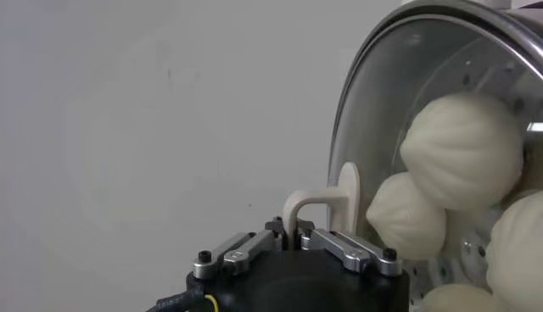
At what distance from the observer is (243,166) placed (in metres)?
0.48

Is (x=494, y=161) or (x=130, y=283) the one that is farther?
(x=130, y=283)

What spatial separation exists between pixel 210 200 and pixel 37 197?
0.972 ft

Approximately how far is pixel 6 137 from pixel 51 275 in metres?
0.25

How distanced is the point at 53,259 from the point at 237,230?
33.1 centimetres

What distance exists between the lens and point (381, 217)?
260 mm

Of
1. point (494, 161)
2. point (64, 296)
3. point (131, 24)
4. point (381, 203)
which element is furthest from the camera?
point (64, 296)

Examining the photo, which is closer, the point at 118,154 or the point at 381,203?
the point at 381,203

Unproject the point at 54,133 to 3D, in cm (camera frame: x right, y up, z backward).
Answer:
(-37.0, 4.2, -46.4)

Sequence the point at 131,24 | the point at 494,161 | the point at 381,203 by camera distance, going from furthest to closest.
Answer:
the point at 131,24 → the point at 381,203 → the point at 494,161

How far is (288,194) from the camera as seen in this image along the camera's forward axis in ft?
1.62

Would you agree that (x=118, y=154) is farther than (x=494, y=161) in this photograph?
Yes

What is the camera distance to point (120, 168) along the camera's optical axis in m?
0.47

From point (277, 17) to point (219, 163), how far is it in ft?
0.86

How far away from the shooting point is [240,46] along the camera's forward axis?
1.522ft

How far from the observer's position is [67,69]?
17.93 inches

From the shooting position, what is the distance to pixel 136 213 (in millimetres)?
485

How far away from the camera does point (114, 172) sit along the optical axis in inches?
18.72

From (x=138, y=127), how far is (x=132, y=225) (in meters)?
0.17

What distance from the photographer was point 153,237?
1.614 feet

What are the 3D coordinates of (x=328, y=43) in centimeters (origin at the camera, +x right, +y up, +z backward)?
(9.3, 19.5, -47.1)

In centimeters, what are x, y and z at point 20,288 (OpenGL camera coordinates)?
(-45.0, -23.1, -49.2)

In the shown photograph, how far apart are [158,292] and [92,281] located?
11.9 centimetres
